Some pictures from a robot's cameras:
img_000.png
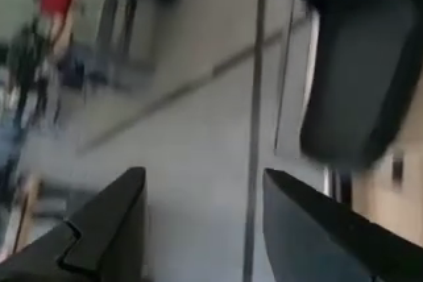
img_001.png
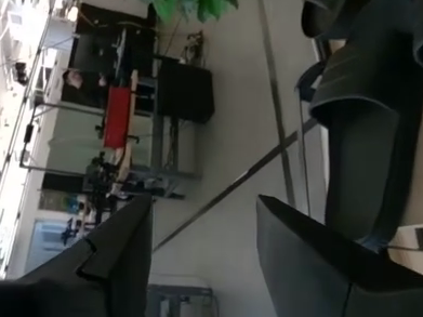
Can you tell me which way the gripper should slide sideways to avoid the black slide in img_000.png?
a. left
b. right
a. left
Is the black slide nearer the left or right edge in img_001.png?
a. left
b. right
b. right
